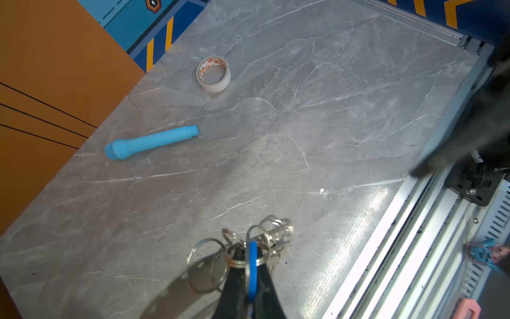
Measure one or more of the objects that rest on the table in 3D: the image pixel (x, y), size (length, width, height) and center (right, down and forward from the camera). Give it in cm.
1. white tape roll: [207, 63]; [9.8, 9.0, 2.1]; [-11.2, -21.8, 48.6] cm

